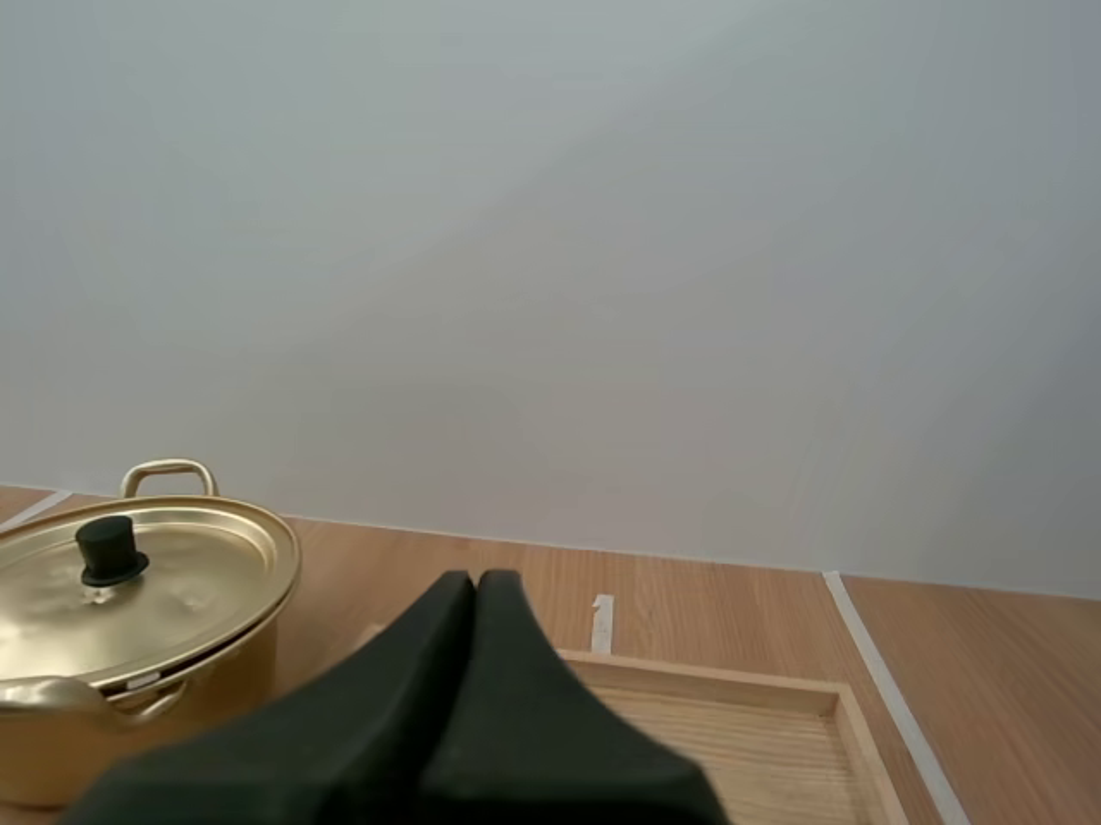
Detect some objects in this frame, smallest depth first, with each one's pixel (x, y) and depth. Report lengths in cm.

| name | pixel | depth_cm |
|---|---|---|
| gold metal pot | [129, 624] | 28.7 |
| gold pot lid | [128, 592] | 30.4 |
| wooden tray | [773, 750] | 32.1 |

